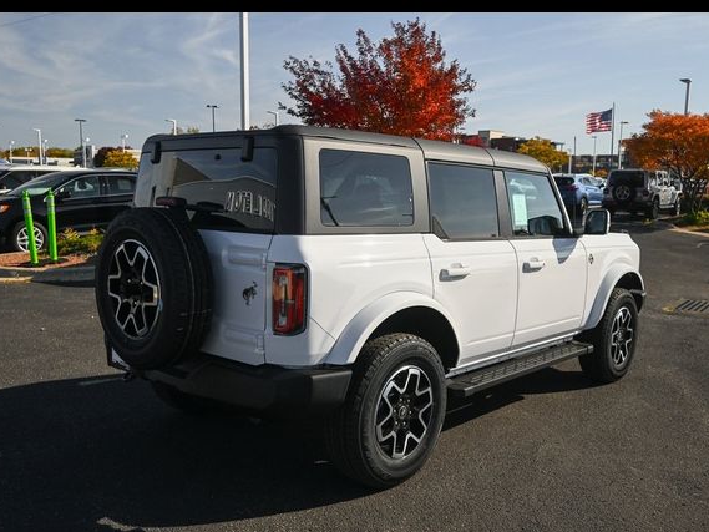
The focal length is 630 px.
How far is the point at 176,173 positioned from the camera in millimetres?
3815

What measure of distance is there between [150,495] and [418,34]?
12272 mm

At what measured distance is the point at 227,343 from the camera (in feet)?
10.7

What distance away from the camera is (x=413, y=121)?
13.2 m

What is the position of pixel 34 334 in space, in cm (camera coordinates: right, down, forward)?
(-334, 72, 663)

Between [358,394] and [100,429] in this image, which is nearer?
[358,394]

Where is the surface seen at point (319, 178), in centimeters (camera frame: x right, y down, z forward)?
(-18, -45, 324)

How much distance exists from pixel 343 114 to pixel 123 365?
1039cm

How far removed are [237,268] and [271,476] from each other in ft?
4.08

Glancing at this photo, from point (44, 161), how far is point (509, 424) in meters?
79.4

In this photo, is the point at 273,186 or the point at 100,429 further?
the point at 100,429

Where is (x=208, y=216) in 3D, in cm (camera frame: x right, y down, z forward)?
(-81, -28, 352)

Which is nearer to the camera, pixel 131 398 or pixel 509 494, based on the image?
pixel 509 494

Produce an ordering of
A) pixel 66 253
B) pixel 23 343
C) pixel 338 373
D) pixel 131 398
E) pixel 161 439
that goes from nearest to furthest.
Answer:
pixel 338 373
pixel 161 439
pixel 131 398
pixel 23 343
pixel 66 253

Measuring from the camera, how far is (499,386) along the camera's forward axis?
5.30 meters

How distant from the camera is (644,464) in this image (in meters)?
3.75

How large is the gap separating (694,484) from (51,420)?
4078mm

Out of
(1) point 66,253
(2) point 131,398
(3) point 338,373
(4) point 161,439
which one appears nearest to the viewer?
(3) point 338,373

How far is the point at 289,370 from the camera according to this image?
10.1 feet

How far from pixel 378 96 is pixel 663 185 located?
15390 millimetres

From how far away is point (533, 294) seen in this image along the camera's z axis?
446 cm

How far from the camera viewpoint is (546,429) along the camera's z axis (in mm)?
4316

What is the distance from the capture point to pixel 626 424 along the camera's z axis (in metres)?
4.42
